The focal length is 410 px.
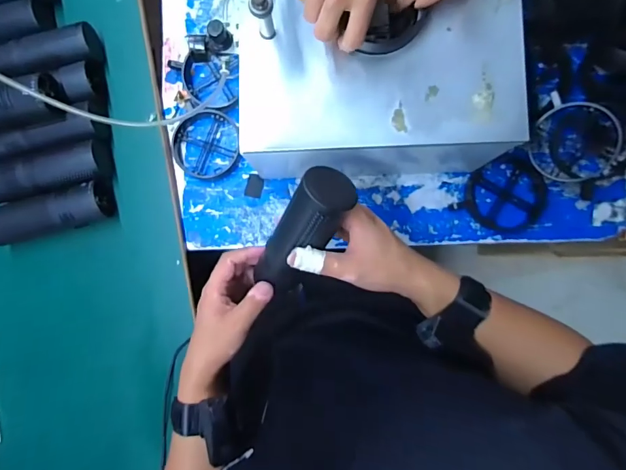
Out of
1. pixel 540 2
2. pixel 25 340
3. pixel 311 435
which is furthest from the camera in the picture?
pixel 25 340

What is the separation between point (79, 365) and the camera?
58.9 cm

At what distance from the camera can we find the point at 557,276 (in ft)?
4.36

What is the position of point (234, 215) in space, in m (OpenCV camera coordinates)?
(-0.115, -0.029, 0.595)

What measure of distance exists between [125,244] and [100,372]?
7.50 inches

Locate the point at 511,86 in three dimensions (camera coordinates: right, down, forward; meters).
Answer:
(0.206, -0.154, 0.429)

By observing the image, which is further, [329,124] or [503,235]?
[503,235]

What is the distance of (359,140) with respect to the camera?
433 mm

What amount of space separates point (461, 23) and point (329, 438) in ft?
1.39

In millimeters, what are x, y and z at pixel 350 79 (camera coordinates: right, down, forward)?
(40, -167, 439)

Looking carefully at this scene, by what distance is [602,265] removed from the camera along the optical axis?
121.7cm

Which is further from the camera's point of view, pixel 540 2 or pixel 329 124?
pixel 540 2

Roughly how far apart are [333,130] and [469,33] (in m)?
0.18

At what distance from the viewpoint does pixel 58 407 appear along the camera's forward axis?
58.5 cm

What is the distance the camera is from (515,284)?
4.613ft

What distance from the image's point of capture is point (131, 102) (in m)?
0.60

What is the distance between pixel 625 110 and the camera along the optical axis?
1.758 ft

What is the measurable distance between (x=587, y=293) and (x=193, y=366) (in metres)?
1.28

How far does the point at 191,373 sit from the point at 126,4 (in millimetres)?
543

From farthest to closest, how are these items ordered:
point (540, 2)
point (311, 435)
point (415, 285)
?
1. point (540, 2)
2. point (415, 285)
3. point (311, 435)

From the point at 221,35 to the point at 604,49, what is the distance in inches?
19.63

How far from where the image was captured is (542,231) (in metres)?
0.58
